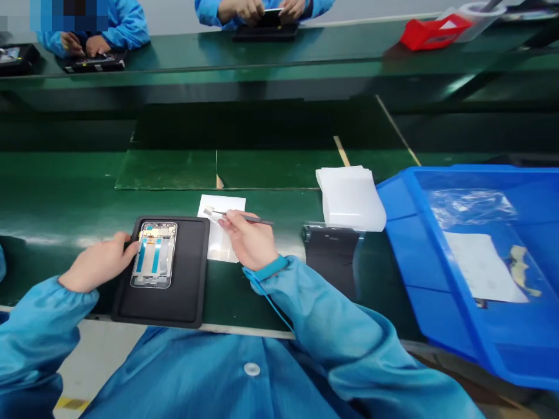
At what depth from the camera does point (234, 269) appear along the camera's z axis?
1.176 feet

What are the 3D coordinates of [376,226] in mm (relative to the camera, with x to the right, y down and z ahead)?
(175, 44, 467)

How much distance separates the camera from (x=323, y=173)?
1.535 feet

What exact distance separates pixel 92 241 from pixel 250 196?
0.371 metres

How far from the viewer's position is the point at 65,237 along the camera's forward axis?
267 mm

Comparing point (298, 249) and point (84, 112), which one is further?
point (84, 112)

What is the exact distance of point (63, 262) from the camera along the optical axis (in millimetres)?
263

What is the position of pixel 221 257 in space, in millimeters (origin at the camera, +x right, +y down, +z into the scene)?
(-109, 127, 358)

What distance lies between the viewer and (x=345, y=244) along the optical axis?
0.422m

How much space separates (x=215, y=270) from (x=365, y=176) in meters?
0.409

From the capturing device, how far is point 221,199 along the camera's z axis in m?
0.396

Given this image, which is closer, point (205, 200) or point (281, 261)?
point (281, 261)

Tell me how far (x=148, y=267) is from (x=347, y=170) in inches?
19.45

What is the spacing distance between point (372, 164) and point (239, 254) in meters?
0.419

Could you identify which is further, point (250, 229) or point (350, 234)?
point (350, 234)

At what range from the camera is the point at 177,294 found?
29.3 centimetres

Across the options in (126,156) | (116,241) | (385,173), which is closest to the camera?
(116,241)

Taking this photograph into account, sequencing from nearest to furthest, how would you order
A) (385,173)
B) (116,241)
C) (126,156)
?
(116,241)
(126,156)
(385,173)

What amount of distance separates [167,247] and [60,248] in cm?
25.3

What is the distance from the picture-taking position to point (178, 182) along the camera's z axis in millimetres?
384

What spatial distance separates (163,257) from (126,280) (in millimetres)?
89

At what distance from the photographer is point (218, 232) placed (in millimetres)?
376

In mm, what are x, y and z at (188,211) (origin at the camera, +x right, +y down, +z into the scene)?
(-188, 6, 363)
